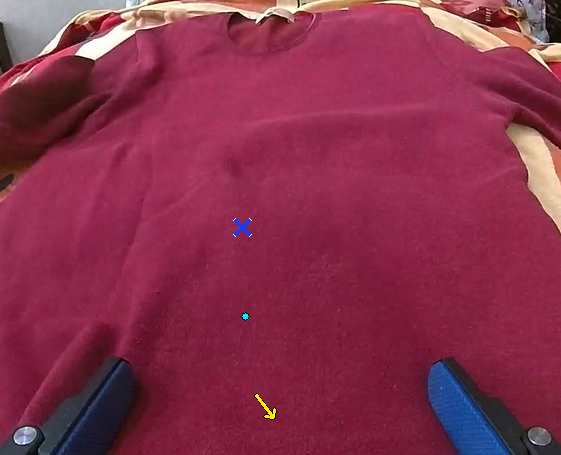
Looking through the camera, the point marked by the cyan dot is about 5 inches away.
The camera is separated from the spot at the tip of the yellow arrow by 4 inches.
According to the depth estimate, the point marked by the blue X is 6 inches from the camera.
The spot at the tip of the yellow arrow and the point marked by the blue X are 3 inches apart.
